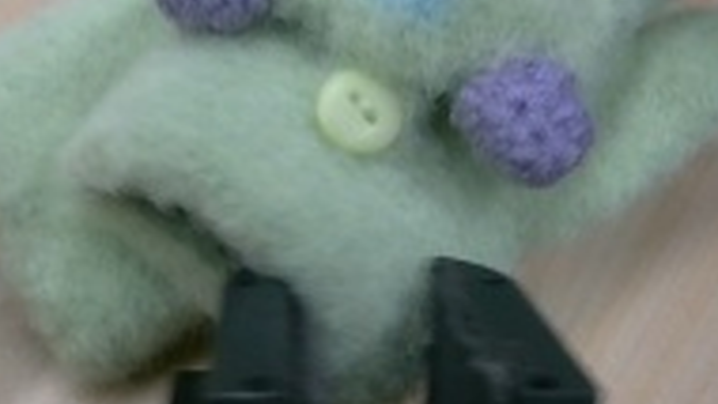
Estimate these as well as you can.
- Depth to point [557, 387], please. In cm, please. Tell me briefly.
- The distance between the lens and point [557, 387] is 7.3 cm.
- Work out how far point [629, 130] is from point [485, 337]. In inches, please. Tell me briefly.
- The actual distance between point [629, 130] and point [485, 337] is close to 2.3 in.
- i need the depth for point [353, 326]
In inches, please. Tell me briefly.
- Point [353, 326] is at a depth of 3.6 in.
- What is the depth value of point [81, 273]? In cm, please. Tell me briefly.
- Along the camera's viewing axis, point [81, 273] is 11.5 cm out.
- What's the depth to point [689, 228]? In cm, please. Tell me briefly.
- Seen from the camera, point [689, 228] lies at a depth of 14.6 cm.
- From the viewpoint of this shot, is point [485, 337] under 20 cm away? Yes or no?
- Yes
